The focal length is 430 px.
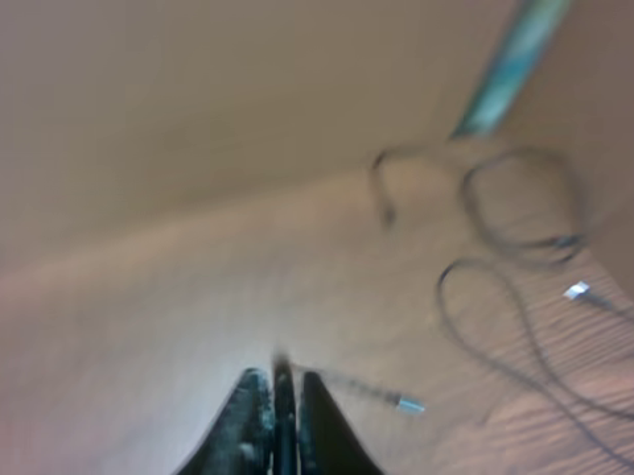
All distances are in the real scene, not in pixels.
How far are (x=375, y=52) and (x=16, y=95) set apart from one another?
376 mm

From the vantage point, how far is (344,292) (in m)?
0.55

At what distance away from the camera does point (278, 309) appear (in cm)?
53.2

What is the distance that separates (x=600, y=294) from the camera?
569mm

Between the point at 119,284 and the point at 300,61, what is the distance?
1.160 feet

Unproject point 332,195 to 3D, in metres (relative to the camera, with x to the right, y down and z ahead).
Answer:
(0.021, -0.061, 0.631)

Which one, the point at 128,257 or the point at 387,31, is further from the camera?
the point at 128,257

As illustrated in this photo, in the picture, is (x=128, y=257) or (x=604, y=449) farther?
(x=128, y=257)

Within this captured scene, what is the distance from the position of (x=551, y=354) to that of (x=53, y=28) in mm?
614

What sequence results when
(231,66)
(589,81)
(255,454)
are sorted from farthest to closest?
(589,81) > (231,66) > (255,454)

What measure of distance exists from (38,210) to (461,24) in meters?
0.55

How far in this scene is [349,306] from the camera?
540mm

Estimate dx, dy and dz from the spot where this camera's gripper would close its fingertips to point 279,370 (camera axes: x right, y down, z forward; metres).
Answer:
(-0.038, 0.118, 0.397)

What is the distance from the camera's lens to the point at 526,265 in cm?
58.6

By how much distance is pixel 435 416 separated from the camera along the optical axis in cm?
47.7

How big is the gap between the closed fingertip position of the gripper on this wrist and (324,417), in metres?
0.03

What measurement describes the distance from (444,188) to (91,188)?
48.3 centimetres

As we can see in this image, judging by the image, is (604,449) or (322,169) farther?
(322,169)

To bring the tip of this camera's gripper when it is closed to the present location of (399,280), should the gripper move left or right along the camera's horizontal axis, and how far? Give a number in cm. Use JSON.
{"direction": "right", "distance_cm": 11.2}

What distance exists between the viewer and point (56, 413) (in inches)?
17.75

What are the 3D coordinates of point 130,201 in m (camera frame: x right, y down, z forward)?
(-0.238, -0.046, 0.529)

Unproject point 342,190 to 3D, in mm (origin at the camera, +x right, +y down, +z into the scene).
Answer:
(37, -70, 639)

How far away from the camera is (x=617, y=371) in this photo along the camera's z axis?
1.693ft

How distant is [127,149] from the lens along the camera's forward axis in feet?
1.53

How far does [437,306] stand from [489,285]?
78 millimetres

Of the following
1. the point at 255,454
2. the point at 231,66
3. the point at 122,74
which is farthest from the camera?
the point at 231,66

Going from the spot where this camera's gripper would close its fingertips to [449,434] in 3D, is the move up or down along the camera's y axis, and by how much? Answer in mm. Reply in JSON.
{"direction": "down", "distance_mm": 177}
